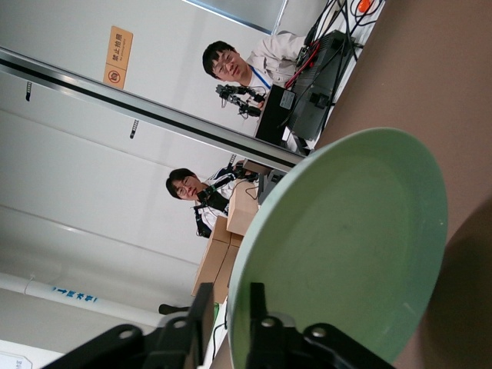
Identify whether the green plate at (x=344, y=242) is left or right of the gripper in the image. right
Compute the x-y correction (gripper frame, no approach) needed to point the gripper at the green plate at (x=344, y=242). 73 mm right, then 24 mm up
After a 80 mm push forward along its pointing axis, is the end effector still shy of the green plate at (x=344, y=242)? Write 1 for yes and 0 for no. 0
